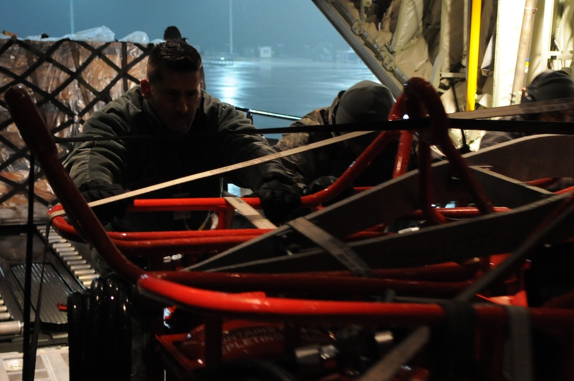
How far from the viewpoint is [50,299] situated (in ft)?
19.8

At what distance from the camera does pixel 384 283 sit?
5.04 ft

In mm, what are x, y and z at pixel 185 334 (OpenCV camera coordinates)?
(-256, 369, 2198)

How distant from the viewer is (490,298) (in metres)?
1.88

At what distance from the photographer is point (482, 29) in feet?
28.8

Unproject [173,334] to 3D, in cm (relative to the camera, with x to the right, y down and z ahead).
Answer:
(-29, 38, 225)

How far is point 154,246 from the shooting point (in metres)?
2.14

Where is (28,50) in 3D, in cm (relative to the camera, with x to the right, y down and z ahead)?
(-248, -135, 861)

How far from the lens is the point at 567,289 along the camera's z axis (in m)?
1.67

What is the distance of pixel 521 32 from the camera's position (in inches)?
303

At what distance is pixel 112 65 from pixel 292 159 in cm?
521

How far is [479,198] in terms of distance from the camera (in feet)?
7.05

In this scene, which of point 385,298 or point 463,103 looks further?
point 463,103

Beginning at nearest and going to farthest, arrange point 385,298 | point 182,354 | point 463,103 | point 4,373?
1. point 385,298
2. point 182,354
3. point 4,373
4. point 463,103

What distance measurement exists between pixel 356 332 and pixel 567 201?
0.50 meters

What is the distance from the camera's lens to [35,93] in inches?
338

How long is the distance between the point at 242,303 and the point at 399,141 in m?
1.56

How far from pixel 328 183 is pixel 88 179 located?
913 millimetres

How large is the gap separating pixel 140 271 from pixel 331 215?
1.72 ft

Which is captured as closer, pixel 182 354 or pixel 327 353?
pixel 327 353

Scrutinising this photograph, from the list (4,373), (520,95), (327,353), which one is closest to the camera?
(327,353)

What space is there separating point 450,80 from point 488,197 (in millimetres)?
7130

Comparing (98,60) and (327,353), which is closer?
(327,353)
